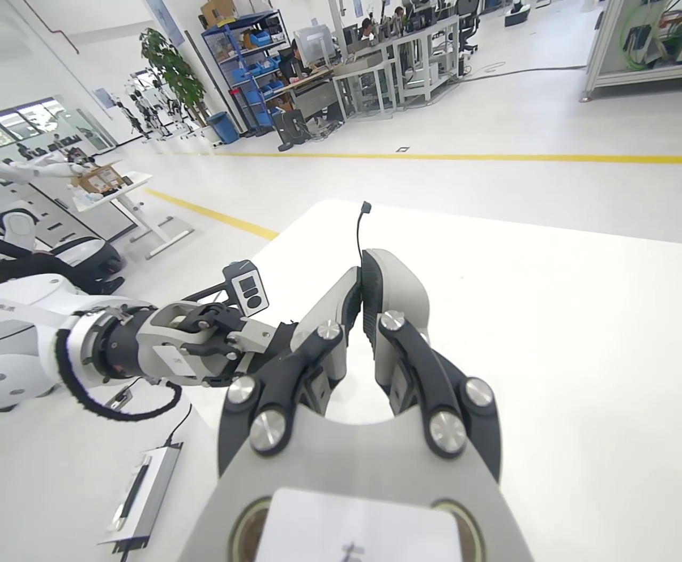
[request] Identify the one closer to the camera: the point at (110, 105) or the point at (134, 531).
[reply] The point at (134, 531), I think.
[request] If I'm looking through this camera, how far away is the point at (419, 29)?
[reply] I'd estimate 10.9 feet.
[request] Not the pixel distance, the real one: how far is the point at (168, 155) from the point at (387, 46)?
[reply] That's roughly 15.3 feet.
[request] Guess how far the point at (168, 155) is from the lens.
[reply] Roughly 16.0 feet from the viewpoint.
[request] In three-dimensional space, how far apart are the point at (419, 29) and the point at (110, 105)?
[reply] Close to 19.7 feet.
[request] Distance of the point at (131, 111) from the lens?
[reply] Estimated at 16.0 feet.
